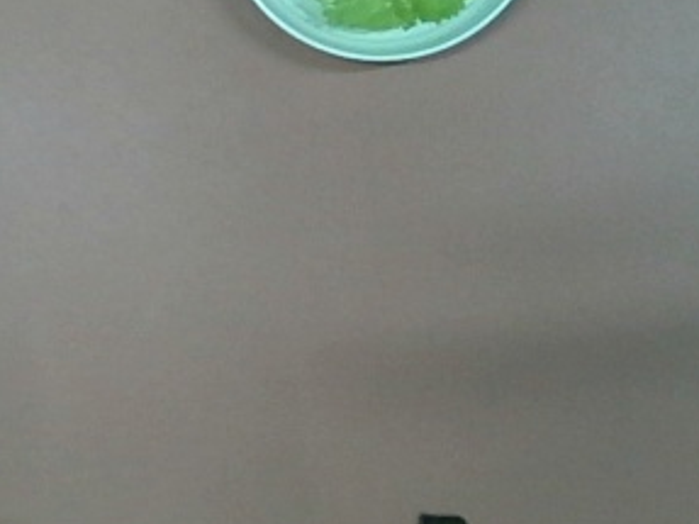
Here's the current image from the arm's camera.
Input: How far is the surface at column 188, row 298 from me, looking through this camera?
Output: Approximately 59.8 cm.
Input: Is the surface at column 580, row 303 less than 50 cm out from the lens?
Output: no
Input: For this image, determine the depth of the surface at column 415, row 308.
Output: The surface at column 415, row 308 sits about 61.3 cm away.
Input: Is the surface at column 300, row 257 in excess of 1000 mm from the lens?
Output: no
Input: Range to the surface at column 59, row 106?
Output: It's about 58.1 cm away.
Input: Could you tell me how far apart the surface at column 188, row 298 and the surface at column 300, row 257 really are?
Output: Somewhere around 7.6 cm.
